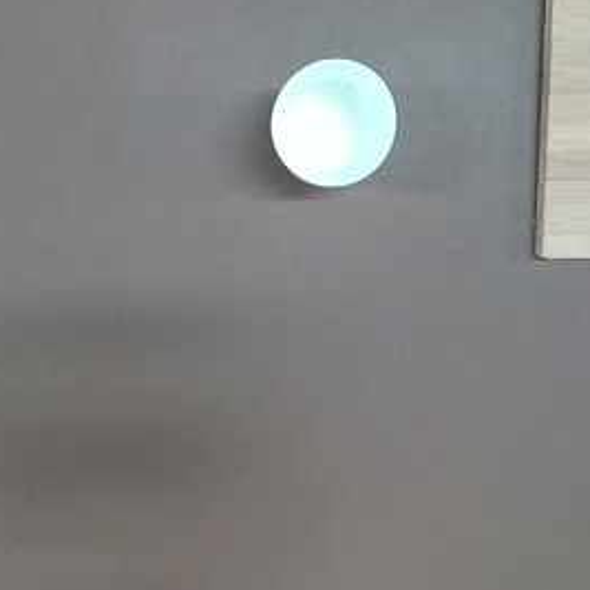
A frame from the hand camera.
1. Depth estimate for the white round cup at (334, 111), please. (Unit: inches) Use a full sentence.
The white round cup at (334, 111) appears at a camera distance of 22.0 inches.
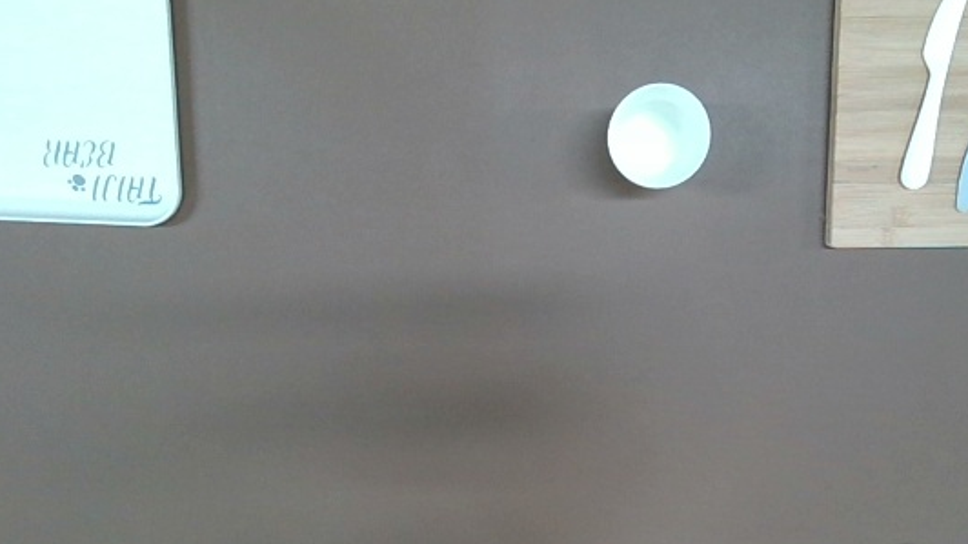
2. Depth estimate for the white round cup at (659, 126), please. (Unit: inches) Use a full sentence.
The white round cup at (659, 126) appears at a camera distance of 22.0 inches.
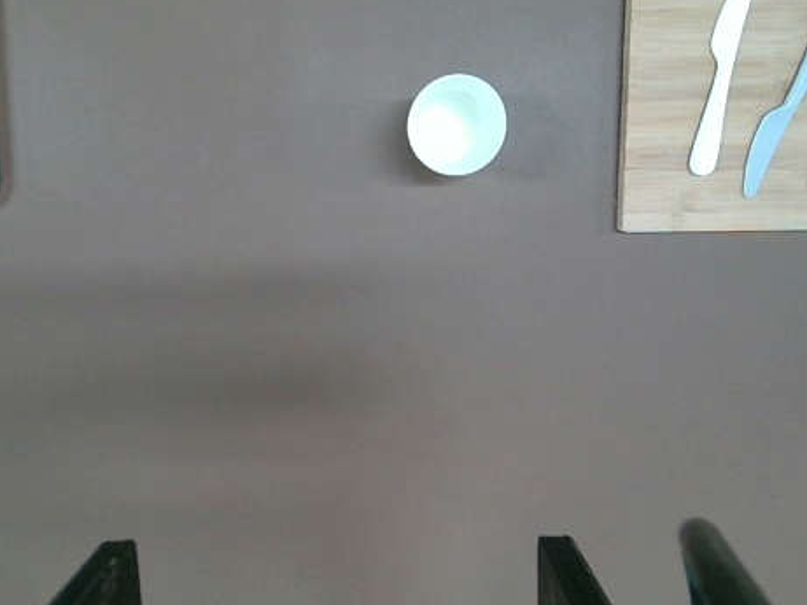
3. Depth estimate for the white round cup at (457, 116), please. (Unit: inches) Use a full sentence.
The white round cup at (457, 116) appears at a camera distance of 22.0 inches.
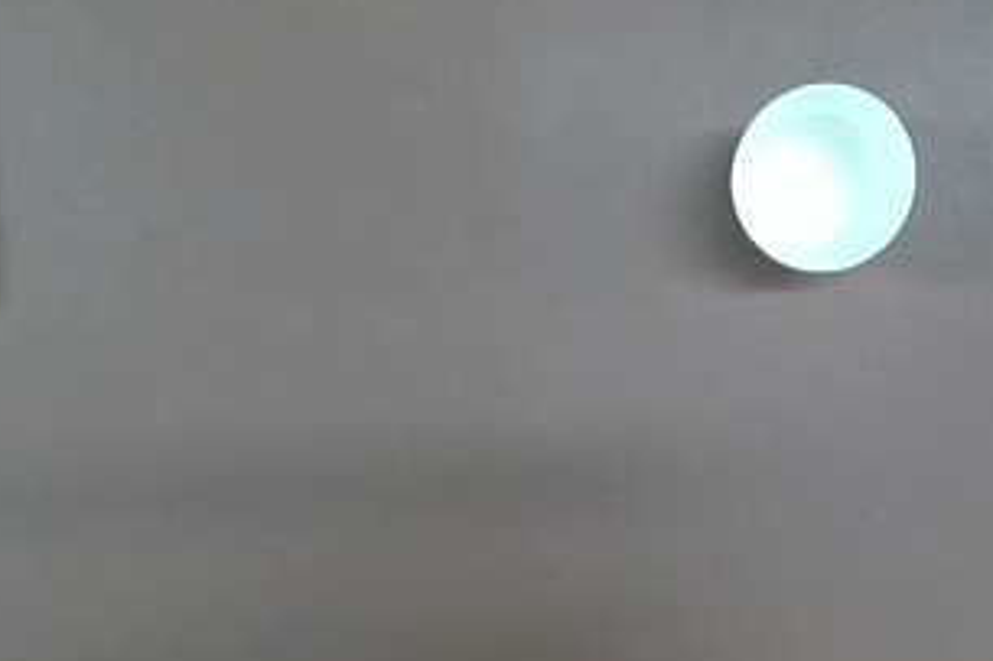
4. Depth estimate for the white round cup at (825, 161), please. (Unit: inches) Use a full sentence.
The white round cup at (825, 161) appears at a camera distance of 22.0 inches.
